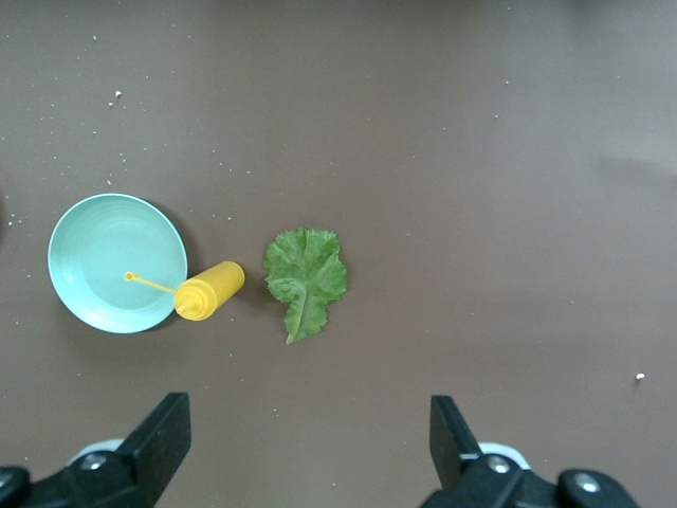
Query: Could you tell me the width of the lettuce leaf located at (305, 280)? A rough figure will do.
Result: About 11 centimeters.
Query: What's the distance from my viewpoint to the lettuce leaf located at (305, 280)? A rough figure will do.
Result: About 58 centimeters from the camera.
